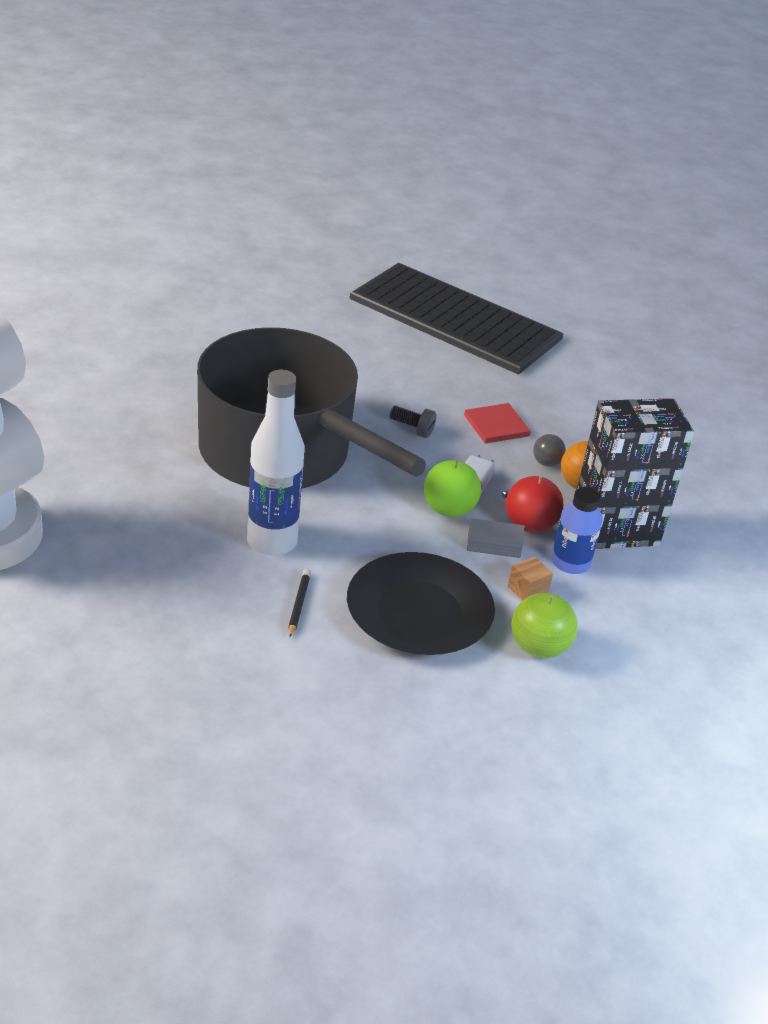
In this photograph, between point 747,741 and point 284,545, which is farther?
point 284,545

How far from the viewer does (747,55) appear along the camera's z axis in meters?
3.057

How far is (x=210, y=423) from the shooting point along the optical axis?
165.4 centimetres

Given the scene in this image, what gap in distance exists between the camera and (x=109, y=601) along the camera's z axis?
1.497 m

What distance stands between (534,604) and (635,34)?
2.059 m

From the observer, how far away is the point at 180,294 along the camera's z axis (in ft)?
6.611

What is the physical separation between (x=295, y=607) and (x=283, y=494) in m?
0.129

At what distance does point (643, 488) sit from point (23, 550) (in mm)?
722

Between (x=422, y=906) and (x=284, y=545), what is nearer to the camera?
(x=422, y=906)

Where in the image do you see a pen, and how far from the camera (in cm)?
(299, 601), 151.4 cm

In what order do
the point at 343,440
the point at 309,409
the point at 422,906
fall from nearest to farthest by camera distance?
the point at 422,906, the point at 343,440, the point at 309,409

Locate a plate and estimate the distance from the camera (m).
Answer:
(420, 603), 1.539 m

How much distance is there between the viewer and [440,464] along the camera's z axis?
1653 mm

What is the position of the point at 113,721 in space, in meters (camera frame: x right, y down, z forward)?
(-0.274, 0.212, 1.365)

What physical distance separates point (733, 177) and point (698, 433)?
87.7 centimetres

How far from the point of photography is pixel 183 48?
275.9 cm

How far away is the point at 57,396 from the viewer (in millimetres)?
1785

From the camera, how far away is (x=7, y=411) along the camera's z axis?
1.478 m

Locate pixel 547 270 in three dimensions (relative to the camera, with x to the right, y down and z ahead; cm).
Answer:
(26.5, -39.1, 218.5)
